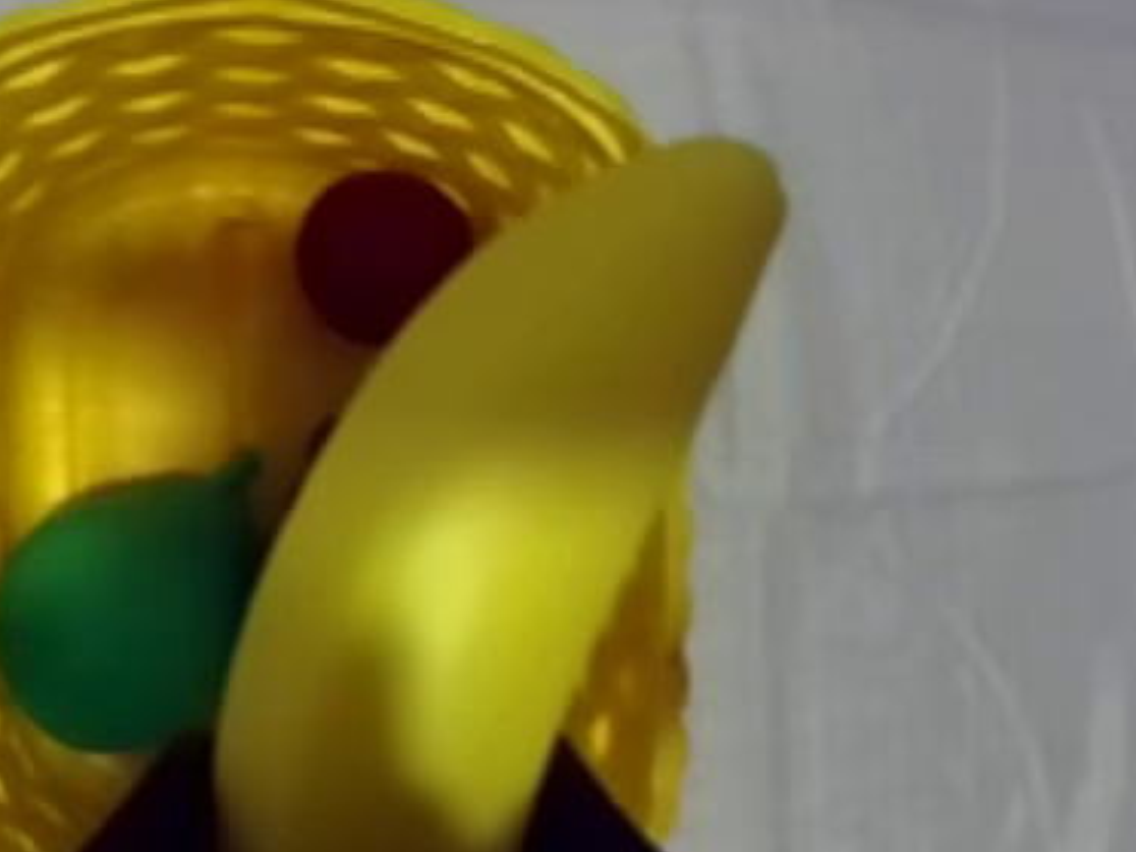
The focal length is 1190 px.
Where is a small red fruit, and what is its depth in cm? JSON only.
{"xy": [377, 245], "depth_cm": 29.6}
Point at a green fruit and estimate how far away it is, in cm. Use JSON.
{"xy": [117, 609], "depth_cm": 26.4}
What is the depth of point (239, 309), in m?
0.324
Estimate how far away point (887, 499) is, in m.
0.357
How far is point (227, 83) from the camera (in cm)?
27.0
